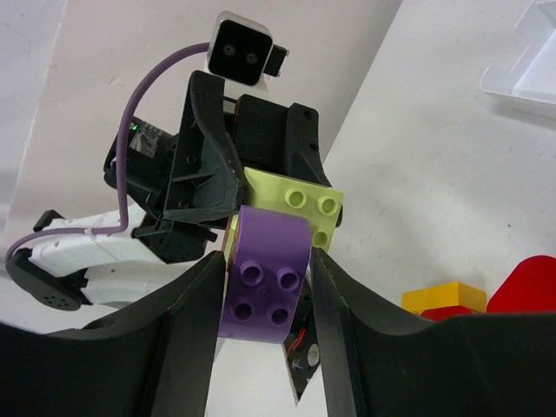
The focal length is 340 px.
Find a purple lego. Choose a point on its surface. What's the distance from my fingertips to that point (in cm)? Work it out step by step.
Where the fingertips would meet: pixel (267, 255), depth ≈ 14.9 cm
Purple lego: pixel (271, 249), depth ≈ 14.1 cm
Forward = object depth - fingertip depth = 14.1 - 14.9 = -0.8 cm
Right of the fingertips ≈ 0.2 cm
Down from the fingertips ≈ -0.3 cm
Distance = √(forward² + right² + down²) = √((-0.8)² + 0.2² + (-0.3)²) = 0.9 cm
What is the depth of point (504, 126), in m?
0.32
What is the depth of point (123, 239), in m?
0.38
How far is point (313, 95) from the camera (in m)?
0.74
